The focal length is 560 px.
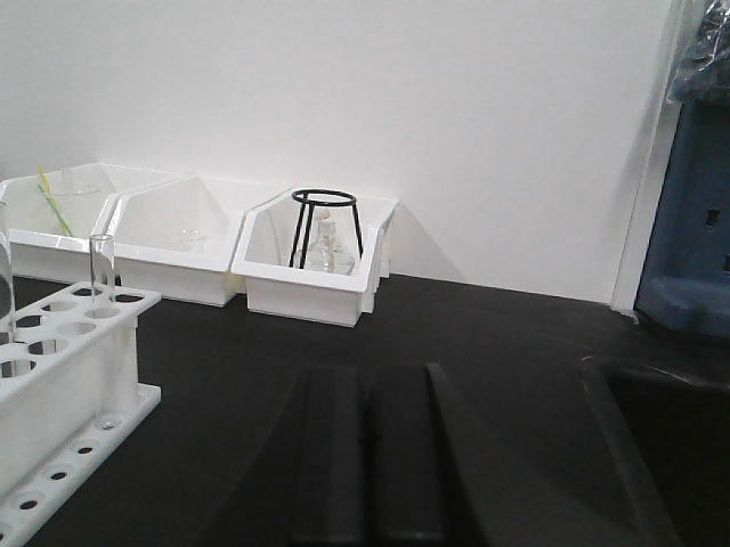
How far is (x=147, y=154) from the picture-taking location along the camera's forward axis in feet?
2.826

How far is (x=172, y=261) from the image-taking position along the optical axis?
2.084 feet

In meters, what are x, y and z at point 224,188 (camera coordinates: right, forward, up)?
(-0.213, 0.850, 0.101)

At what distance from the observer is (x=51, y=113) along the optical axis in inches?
34.09

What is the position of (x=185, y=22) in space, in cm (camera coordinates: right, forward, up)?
(-25.2, 79.5, 32.6)

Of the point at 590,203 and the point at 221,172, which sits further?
the point at 221,172

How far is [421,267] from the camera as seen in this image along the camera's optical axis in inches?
32.99

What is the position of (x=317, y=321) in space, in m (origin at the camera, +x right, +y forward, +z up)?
(-0.056, 0.650, -0.076)

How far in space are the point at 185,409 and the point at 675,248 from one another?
62.5cm

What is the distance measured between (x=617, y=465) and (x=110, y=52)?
0.820m

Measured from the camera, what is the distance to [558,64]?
734mm

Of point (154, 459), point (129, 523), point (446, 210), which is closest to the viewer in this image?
point (129, 523)

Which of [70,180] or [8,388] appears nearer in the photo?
[8,388]

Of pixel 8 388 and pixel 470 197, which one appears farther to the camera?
pixel 470 197

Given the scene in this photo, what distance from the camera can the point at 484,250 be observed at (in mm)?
815

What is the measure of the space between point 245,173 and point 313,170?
0.340 ft

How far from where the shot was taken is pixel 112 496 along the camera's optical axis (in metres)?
0.365

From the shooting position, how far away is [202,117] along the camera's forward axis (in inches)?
32.69

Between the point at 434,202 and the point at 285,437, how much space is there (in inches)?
28.87

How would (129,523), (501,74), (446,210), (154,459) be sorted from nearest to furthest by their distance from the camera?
(129,523)
(154,459)
(501,74)
(446,210)

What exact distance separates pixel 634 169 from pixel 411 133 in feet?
0.976

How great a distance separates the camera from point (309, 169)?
2.712 ft

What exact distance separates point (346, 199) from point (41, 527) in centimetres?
48.8
